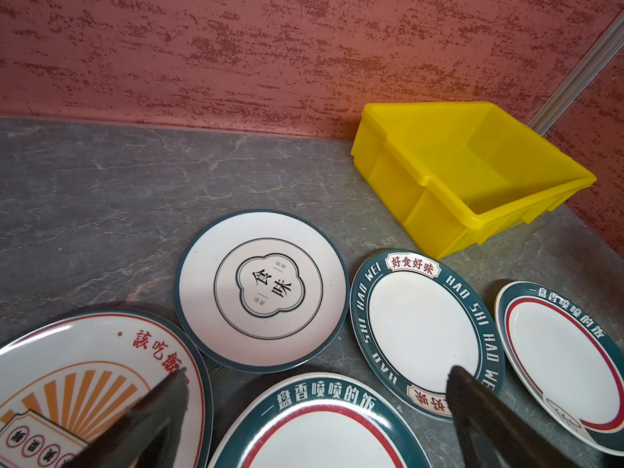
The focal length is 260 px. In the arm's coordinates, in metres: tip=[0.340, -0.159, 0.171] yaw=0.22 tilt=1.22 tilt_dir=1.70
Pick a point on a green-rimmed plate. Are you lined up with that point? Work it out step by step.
Green-rimmed plate: at (425, 328)
Where the gripper would land, going straight down: (267, 442)
Error right in the image ≈ 0.169 m
Error up in the image ≈ 0.100 m
Image right, in the arm's axes = (cos(yaw), sin(yaw)) = (cos(0.22), sin(0.22)) = (0.976, 0.218)
Image up, in the arm's axes = (-sin(yaw), cos(yaw)) = (-0.218, 0.976)
Move = error right × image right + error up × image up = 0.169 × (0.976, 0.218) + 0.100 × (-0.218, 0.976) = (0.143, 0.134) m
Goal = tip + move = (0.340, -0.159) + (0.143, 0.134) = (0.483, -0.025) m
Distance to move = √(0.143² + 0.134²) = 0.196 m
Lined up (within 0.02 m)? 0.196 ≥ 0.02, so no
